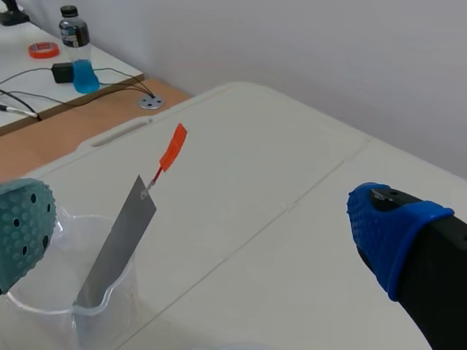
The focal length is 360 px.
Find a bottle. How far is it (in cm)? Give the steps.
Pixel: (75, 32)
Edge pixels: (69, 6), (86, 92)
Apparent size = √((86 - 69)² + (92 - 6)²) = 88 px
Real size ≈ 22.4 cm
Depth = focal length × real size / apparent size = 360 × 22.4 / 88 = 91.6 cm
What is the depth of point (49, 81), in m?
1.045
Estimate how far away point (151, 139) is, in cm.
52.8
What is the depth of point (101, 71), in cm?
110.5
